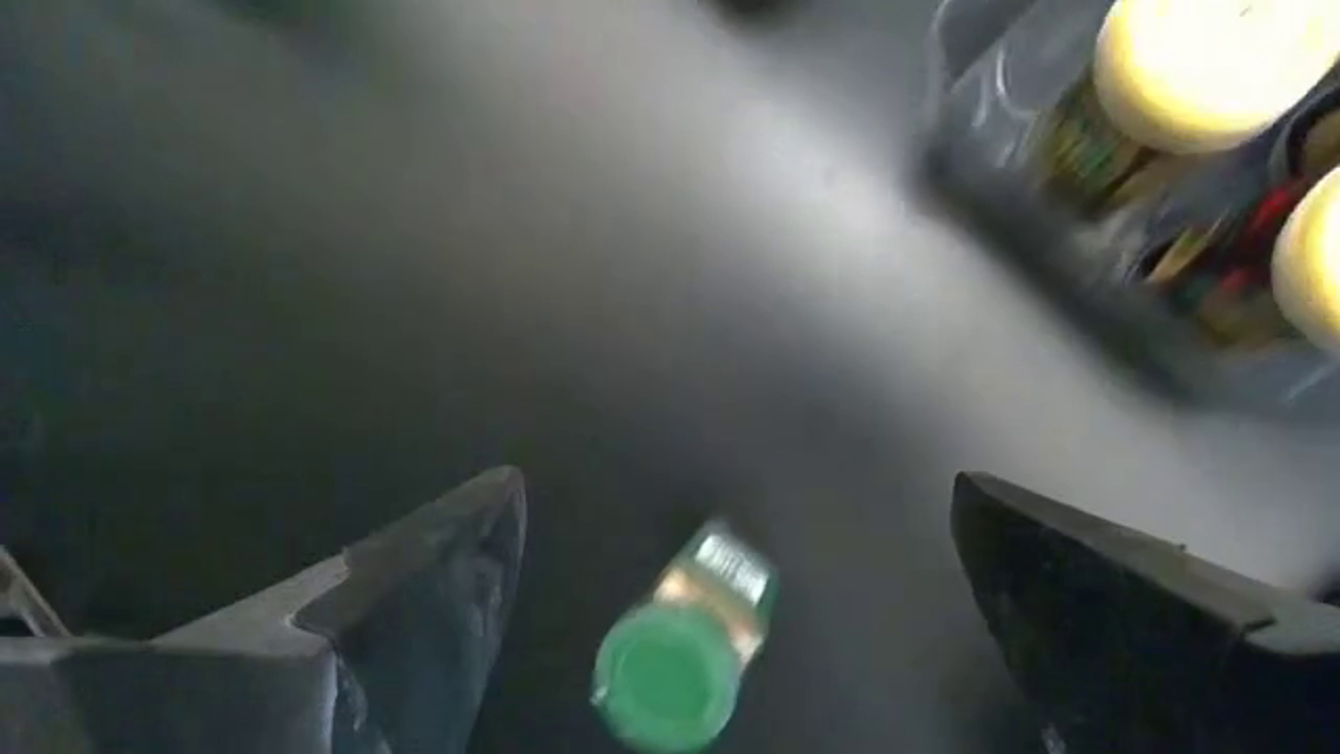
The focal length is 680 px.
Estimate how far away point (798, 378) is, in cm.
30.7
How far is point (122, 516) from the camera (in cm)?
40.2
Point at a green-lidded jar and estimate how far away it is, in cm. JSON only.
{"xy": [681, 648], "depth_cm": 20.5}
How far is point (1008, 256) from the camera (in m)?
0.286
